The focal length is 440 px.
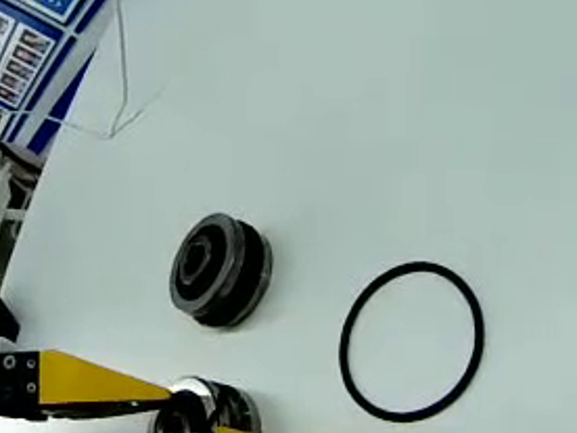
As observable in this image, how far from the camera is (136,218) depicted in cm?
28.6

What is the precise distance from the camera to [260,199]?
192 millimetres

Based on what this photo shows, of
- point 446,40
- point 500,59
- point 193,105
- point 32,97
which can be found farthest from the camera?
point 32,97

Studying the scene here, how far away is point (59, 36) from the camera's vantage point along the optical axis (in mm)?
2479

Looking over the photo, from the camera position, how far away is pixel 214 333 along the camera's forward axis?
17.5cm

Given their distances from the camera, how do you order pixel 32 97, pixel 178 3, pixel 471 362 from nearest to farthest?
1. pixel 471 362
2. pixel 178 3
3. pixel 32 97

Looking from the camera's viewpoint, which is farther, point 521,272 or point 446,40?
point 446,40

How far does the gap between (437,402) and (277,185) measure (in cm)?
11.5

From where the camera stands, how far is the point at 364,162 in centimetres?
15.7

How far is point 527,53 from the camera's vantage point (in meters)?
0.121

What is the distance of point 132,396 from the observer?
5.19 inches

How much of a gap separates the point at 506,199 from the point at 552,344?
1.61 inches

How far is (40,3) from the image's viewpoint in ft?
7.269

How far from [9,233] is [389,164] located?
7.248 ft

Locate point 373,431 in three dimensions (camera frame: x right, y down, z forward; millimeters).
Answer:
(25, 57, 108)

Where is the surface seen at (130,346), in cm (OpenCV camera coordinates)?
(-8.3, 7.0, 22.0)

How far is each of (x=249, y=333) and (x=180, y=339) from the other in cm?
4.6

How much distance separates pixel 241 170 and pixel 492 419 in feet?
0.528

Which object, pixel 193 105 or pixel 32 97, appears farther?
pixel 32 97

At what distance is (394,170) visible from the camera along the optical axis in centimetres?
14.5

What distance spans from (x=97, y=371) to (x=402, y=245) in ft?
0.351

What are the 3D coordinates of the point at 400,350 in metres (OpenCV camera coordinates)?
(0.031, 0.036, 0.115)
